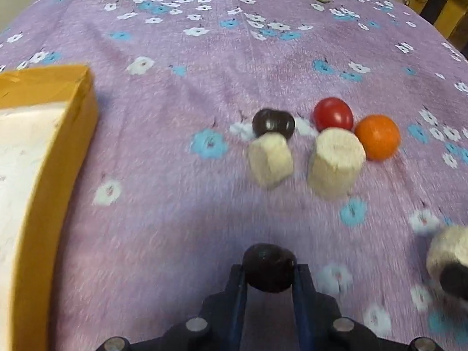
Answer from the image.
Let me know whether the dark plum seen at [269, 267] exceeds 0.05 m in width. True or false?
false

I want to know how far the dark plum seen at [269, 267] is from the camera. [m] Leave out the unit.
0.109

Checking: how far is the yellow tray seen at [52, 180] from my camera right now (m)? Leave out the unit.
0.106

